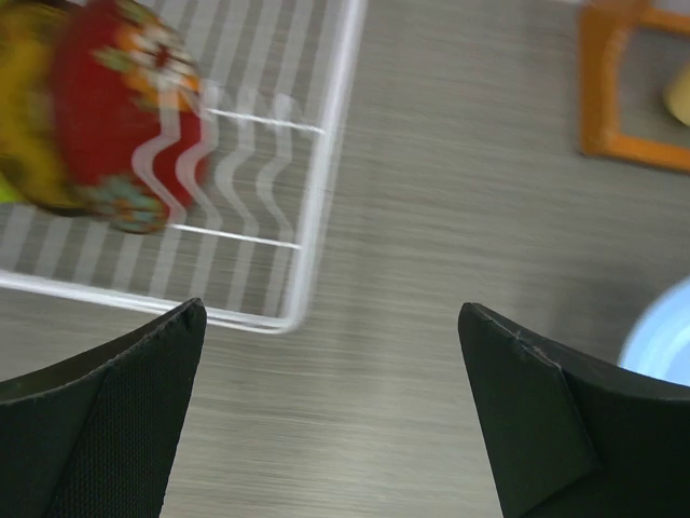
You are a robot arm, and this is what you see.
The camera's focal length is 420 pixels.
is the spot at pixel (110, 376) behind the point at pixel (119, 119) depth-wise
Yes or no?
No
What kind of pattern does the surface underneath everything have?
It has a streaky, wood-like grain in greyish tones.
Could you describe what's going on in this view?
The camera looks down past two dark gripper fingers at a greyish wood-grain surface. A white wire rack at the upper left holds colourful items, including a red one with a floral design. Part of an orange-brown wooden frame shows at the upper right, and a pale blue rounded object is cut off at the right edge.
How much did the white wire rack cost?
I can't tell from the photo.
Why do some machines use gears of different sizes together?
Pairing different gear sizes lets a machine trade speed for turning force, or the other way around.
What depth does the camera see the spot at pixel (607, 269) at, in meters?
About 0.390 meters
